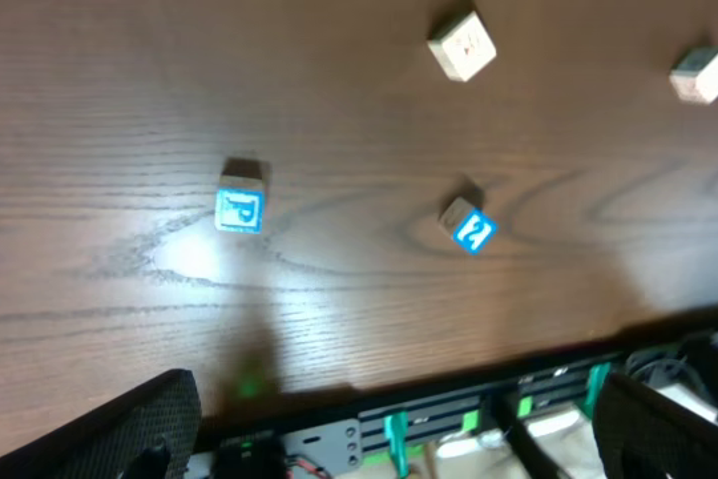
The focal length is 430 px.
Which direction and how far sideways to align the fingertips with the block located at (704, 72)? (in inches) right: 9.9
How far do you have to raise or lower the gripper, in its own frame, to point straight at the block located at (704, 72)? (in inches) up: 1.6
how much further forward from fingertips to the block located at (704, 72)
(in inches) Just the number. 11.8
